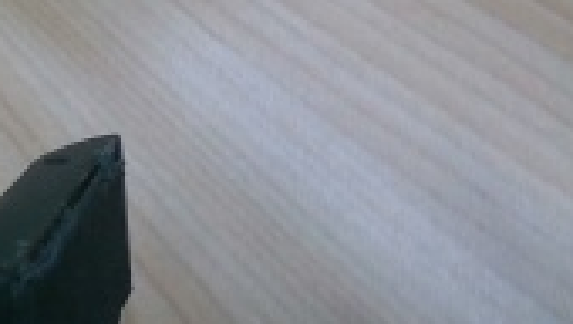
1. What's the depth of the spot at (x=311, y=234) in this frame (cm)?
I'd say 14.0 cm.
2. Can you tell if the spot at (x=170, y=322) is closer to the camera than the spot at (x=412, y=133)?
yes
3. What's the depth to the spot at (x=291, y=248) (cm)?
I'd estimate 13.9 cm.
4. distance from the spot at (x=65, y=126) to the spot at (x=412, y=133) (cm)?
7.0 cm
5. How far from the camera would you say the spot at (x=133, y=133) is (cm)?
It's about 14.4 cm away.
6. Quick one: depth of the spot at (x=352, y=156) (cm)?
Looks like 14.8 cm.
